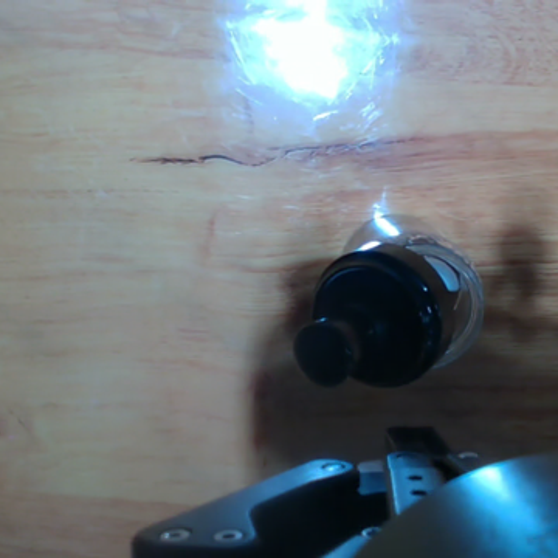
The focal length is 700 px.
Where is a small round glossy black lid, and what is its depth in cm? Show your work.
Location: (375, 334)
Opposite edges: (356, 379), (410, 250)
Size in the image = √((410 − 356)² + (379 − 250)²) = 140 px
Physical size ≈ 6.1 cm
Depth = focal length × physical size / size in the image = 700 × 6.1 / 140 = 30.5 cm
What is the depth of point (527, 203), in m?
0.41
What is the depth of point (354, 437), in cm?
44.3
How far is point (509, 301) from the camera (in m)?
0.42
